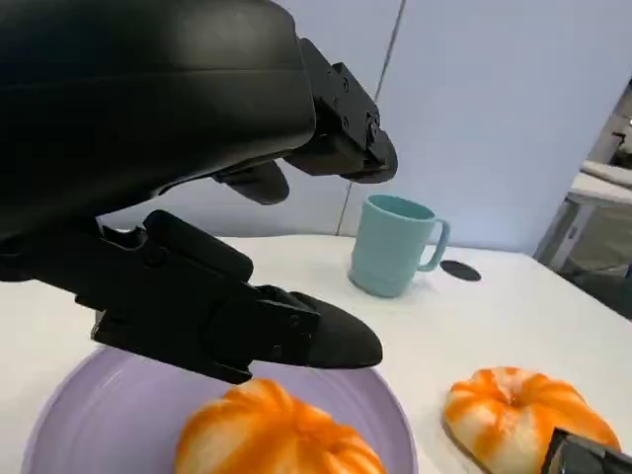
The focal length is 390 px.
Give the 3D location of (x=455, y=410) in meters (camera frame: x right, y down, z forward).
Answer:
(0.093, 0.120, 0.268)

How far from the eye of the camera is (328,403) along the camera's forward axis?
0.851ft

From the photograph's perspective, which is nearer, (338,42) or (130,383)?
(130,383)

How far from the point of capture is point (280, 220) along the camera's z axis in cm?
50.8

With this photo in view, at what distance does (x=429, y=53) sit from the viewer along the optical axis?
0.445m

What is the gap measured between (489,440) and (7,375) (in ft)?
0.969

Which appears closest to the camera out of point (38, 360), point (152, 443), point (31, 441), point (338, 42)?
point (31, 441)

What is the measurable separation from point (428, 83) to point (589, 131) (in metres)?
0.270

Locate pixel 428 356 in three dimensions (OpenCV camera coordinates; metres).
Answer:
(0.093, 0.103, 0.337)

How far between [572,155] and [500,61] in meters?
0.200

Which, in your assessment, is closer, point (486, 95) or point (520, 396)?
point (520, 396)

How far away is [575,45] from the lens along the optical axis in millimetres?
479

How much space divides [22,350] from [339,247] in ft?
1.130

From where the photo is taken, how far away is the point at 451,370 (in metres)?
0.327

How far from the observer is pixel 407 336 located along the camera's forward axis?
1.178 ft

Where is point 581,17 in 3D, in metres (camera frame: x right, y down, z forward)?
(0.312, -0.268, 0.462)

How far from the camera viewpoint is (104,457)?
0.639 feet

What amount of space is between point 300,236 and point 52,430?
355mm

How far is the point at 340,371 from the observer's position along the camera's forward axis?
0.915 feet

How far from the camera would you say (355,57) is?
431mm

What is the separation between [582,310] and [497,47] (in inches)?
13.66

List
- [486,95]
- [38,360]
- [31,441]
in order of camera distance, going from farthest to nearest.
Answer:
[486,95] > [38,360] > [31,441]
